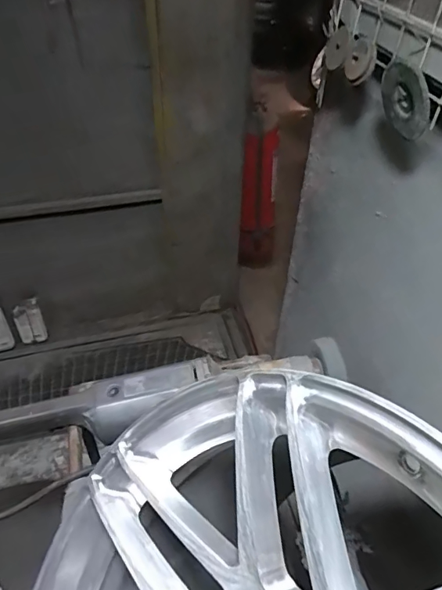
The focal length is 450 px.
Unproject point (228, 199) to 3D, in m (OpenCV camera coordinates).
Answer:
(0.024, -0.319, 1.509)

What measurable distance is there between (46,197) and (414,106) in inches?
40.54

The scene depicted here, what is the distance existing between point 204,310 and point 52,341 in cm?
54.5

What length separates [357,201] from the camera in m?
0.754

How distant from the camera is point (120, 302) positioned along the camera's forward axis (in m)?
1.581

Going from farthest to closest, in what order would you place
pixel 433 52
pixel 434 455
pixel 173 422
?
pixel 433 52
pixel 173 422
pixel 434 455

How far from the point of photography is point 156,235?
58.91 inches

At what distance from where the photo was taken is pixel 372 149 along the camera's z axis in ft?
2.250

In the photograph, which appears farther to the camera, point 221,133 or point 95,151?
point 221,133

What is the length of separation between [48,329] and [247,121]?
3.114ft

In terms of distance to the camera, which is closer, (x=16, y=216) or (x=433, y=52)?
(x=433, y=52)

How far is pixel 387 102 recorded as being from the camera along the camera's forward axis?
0.555 meters

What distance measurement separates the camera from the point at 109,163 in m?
1.272

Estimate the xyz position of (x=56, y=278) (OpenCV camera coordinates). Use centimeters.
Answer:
(-52.8, -5.2, 144.5)

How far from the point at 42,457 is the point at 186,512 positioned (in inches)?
40.75

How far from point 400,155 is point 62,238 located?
1045 millimetres

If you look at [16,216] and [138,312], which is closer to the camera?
[16,216]

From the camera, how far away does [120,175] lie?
1318mm

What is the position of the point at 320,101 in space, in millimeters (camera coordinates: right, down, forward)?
(160, -312, 728)

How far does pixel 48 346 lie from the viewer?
155.0cm

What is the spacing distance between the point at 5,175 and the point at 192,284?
2.286ft

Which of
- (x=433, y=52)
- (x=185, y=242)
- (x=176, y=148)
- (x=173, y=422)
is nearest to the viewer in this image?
(x=173, y=422)

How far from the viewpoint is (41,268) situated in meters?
1.409
